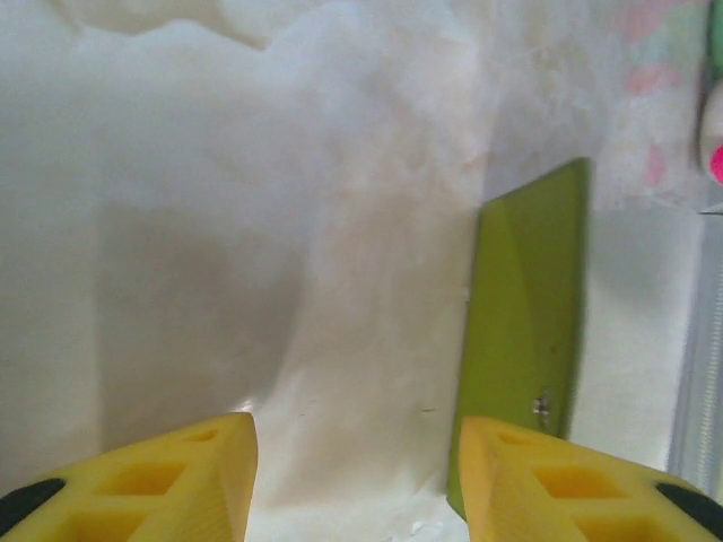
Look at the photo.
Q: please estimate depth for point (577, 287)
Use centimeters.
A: About 11.3 cm from the camera.
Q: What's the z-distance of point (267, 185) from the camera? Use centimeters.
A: That's 9.7 cm.
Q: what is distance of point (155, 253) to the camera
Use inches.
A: Looks like 3.2 in.
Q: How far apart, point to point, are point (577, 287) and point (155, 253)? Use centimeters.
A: Roughly 9.9 cm in a straight line.
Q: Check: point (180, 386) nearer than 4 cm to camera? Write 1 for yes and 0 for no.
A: 0
